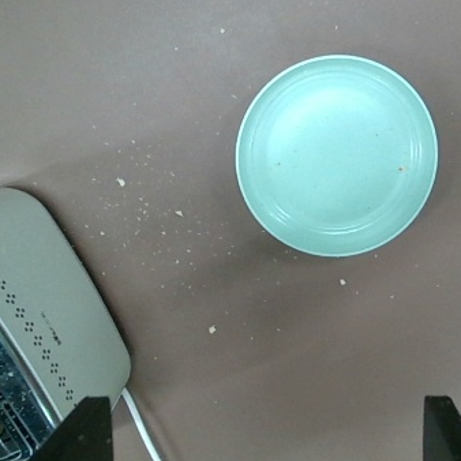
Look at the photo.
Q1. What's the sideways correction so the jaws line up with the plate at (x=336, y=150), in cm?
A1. 4.3 centimetres right

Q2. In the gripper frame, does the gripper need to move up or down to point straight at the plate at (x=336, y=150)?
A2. up

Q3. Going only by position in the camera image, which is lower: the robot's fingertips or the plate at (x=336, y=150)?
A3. the robot's fingertips

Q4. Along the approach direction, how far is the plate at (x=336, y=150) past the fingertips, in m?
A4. 0.377 metres

